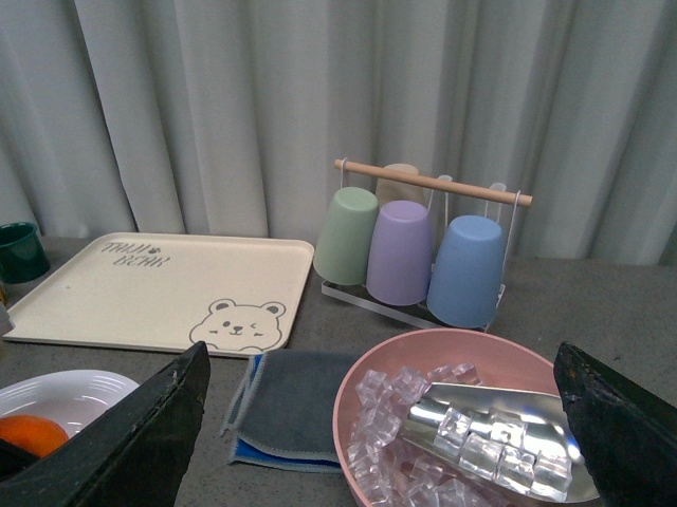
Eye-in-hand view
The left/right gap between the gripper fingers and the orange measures 26 cm left.
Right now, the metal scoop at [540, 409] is 27 cm from the gripper tips.
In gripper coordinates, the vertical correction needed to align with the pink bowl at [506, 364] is 20 cm down.
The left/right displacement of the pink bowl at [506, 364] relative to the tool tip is 14 cm right.
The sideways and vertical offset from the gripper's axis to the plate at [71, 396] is 28 cm left and 26 cm down.
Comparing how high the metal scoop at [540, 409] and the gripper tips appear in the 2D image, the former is lower.
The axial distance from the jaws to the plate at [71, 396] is 22 cm.
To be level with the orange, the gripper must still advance 15 cm.
